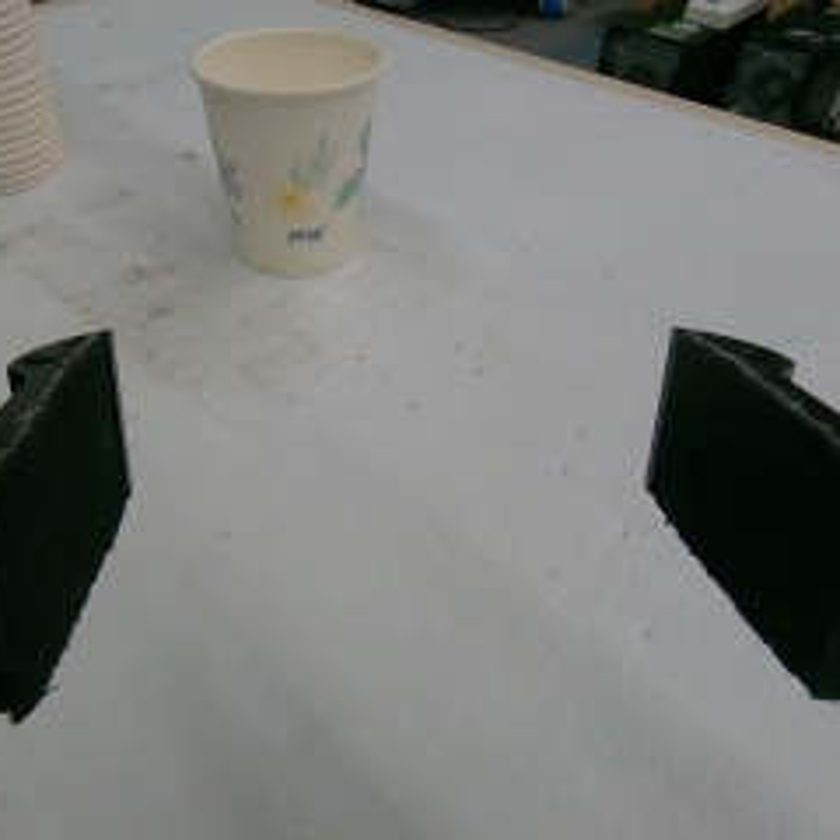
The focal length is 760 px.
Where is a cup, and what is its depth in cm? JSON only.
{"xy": [316, 96], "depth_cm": 26.3}
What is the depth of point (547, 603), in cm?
20.4
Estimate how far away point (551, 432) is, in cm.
25.1
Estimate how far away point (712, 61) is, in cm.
147.4
